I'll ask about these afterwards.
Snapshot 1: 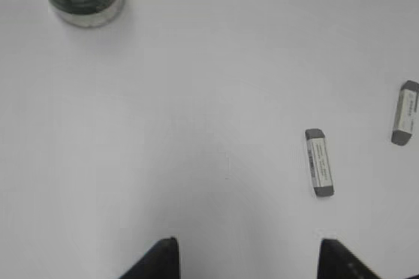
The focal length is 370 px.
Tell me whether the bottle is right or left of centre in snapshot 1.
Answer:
left
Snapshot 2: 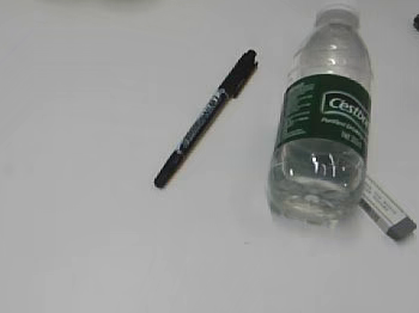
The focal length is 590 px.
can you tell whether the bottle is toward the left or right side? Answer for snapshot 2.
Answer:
right
